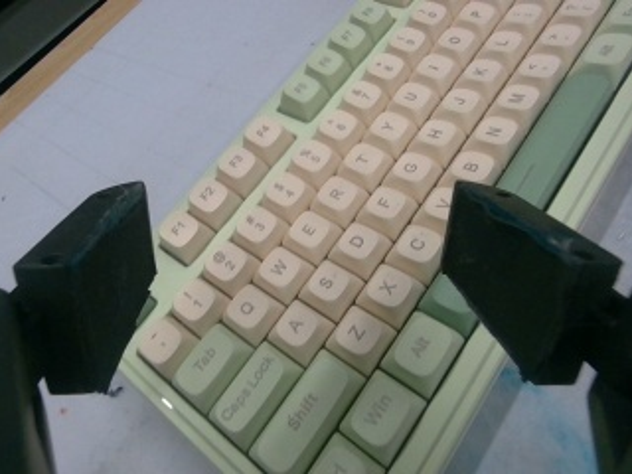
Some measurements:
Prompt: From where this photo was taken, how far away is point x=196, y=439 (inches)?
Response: 5.5 in.

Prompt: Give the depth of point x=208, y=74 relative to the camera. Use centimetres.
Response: Point x=208, y=74 sits about 28.8 cm away.

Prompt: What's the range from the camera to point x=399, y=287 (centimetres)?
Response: It's about 14.6 cm away.

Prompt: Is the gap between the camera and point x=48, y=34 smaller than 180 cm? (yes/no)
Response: yes

